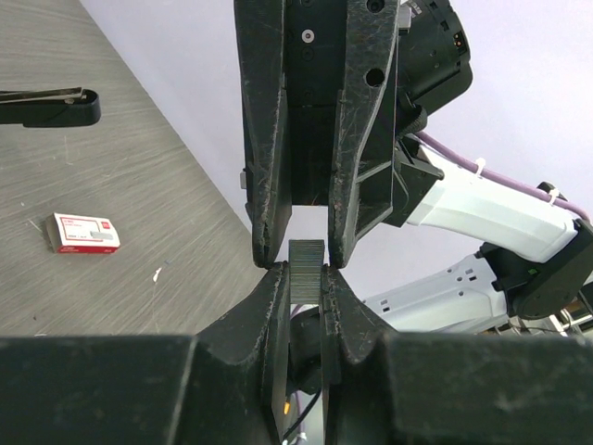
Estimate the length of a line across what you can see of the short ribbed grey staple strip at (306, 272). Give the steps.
True size ≈ 2.3 cm
Edge pixels: (306, 240), (306, 304)
Size in pixels = 304 − 240 = 64 px
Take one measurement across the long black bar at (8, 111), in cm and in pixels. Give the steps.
True size ≈ 2.7 cm
Edge pixels: (8, 91), (8, 123)
Size in pixels = 123 − 91 = 32 px
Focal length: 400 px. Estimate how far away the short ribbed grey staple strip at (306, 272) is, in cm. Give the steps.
Depth = focal length × true size ÷ size in pixels = 400 × 2.3 ÷ 64 = 14.4 cm
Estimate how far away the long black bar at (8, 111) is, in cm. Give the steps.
Depth = focal length × true size ÷ size in pixels = 400 × 2.7 ÷ 32 = 33.8 cm
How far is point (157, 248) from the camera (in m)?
0.53
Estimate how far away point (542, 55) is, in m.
0.62
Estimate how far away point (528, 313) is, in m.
0.43
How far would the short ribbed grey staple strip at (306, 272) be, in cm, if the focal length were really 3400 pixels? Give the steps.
Depth = focal length × true size ÷ size in pixels = 3400 × 2.3 ÷ 64 = 122.2 cm
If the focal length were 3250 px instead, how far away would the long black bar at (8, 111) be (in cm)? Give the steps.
Depth = focal length × true size ÷ size in pixels = 3250 × 2.7 ÷ 32 = 274.2 cm
